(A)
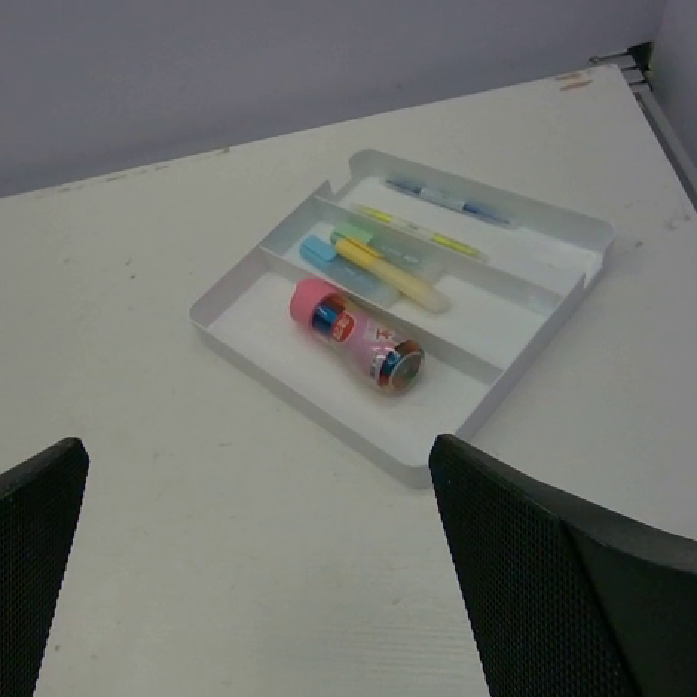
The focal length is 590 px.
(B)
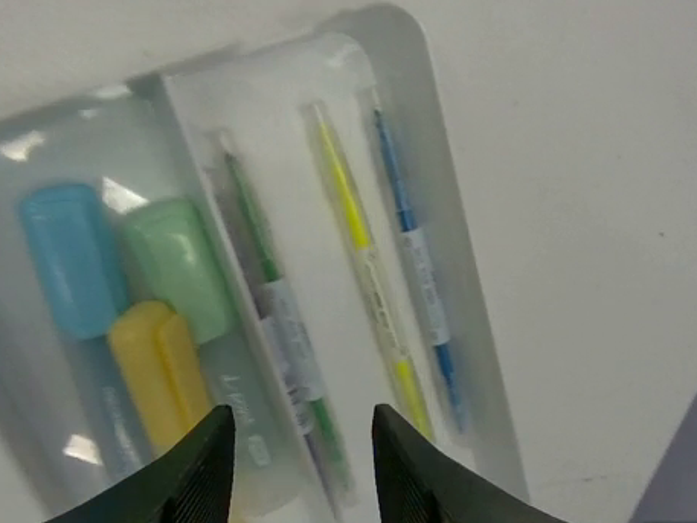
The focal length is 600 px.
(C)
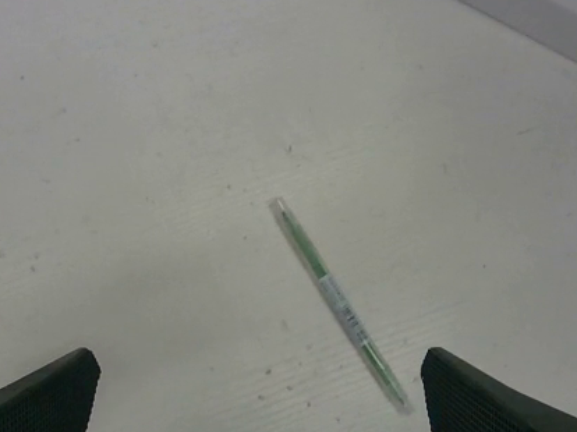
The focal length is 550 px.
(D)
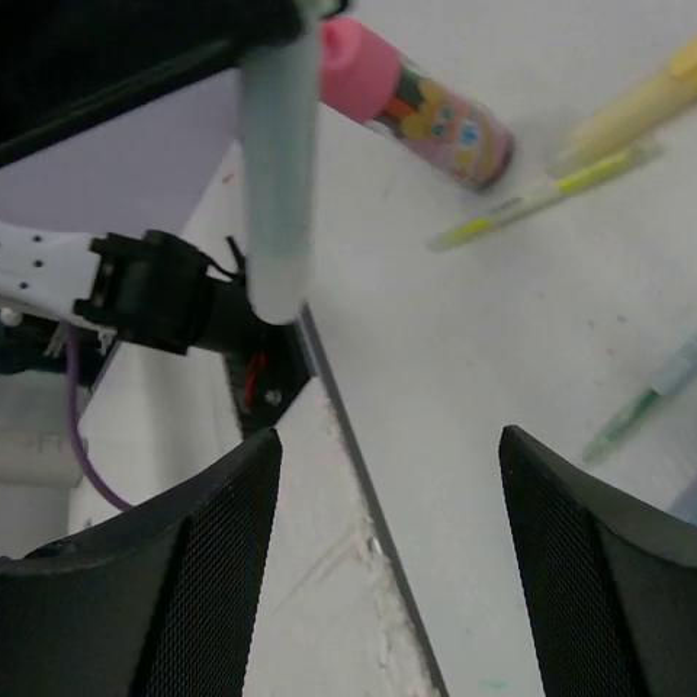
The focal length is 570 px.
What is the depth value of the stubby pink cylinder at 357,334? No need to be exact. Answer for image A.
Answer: Depth: 45 centimetres.
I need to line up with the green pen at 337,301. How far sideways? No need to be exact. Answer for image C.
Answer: Around 4 centimetres to the right.
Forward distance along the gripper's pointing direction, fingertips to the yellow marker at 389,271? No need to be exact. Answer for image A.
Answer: Estimated 31 centimetres.
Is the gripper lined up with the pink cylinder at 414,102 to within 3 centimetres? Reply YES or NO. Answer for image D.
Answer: YES
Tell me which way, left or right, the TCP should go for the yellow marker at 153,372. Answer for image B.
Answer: Left, I think.
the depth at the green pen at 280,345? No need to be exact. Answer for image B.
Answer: Looks like 22 centimetres.
